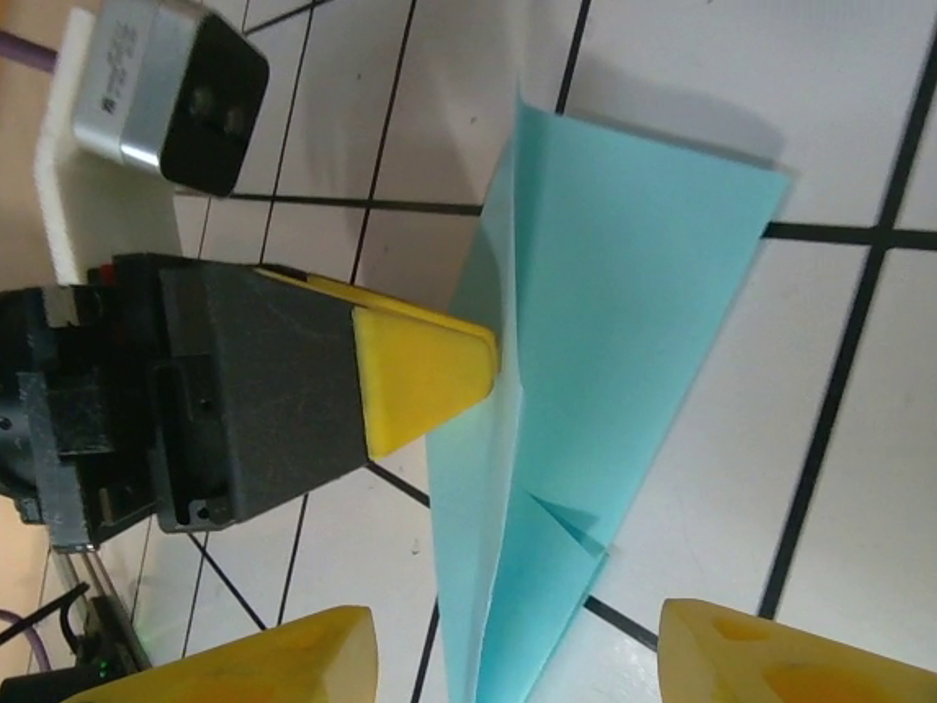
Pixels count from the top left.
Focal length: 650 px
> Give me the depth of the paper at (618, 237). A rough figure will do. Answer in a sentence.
The distance from the camera to the paper is 0.17 m.
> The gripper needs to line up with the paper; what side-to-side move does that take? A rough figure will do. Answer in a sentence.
The left/right gap between the gripper fingers and the paper measures 0.03 m to the right.
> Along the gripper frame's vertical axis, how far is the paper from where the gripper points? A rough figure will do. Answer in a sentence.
Seen from the wrist camera, the paper sits off the gripper axis vertically, at 0.03 m up.
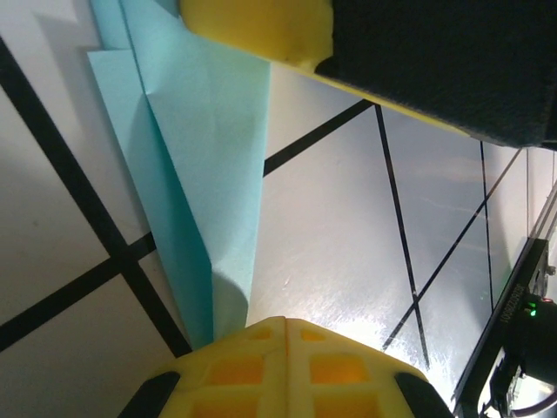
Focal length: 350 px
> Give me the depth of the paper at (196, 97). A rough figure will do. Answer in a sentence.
The distance from the camera to the paper at (196, 97) is 0.08 m.
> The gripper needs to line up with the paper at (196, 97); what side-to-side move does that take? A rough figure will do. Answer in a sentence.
The left/right gap between the gripper fingers and the paper at (196, 97) measures 0.02 m to the left.
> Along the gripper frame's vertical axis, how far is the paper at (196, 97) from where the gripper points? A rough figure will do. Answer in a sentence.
Seen from the wrist camera, the paper at (196, 97) sits off the gripper axis vertically, at 0.06 m up.
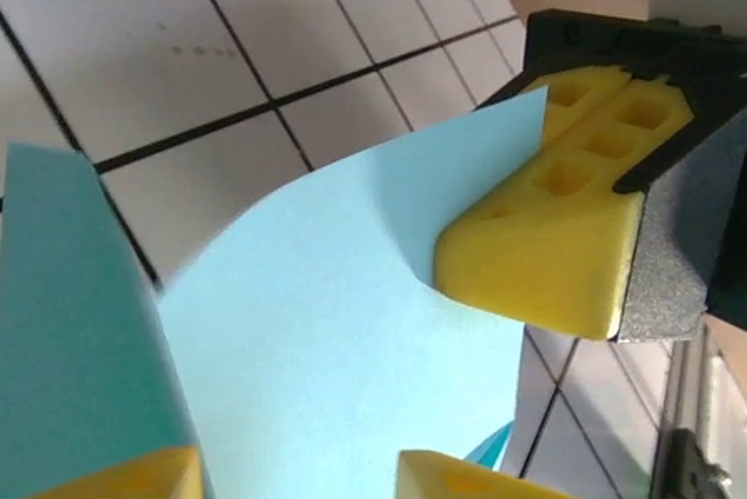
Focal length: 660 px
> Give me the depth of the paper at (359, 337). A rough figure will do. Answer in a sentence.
The distance from the camera to the paper at (359, 337) is 0.13 m.
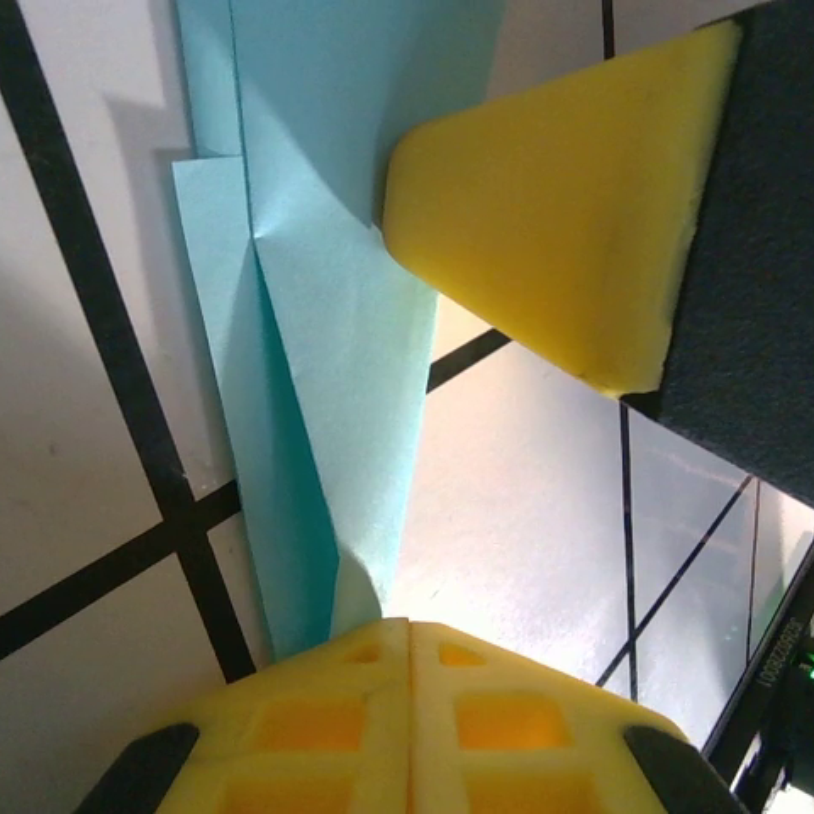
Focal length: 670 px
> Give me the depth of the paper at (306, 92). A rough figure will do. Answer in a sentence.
The distance from the camera to the paper at (306, 92) is 0.07 m.
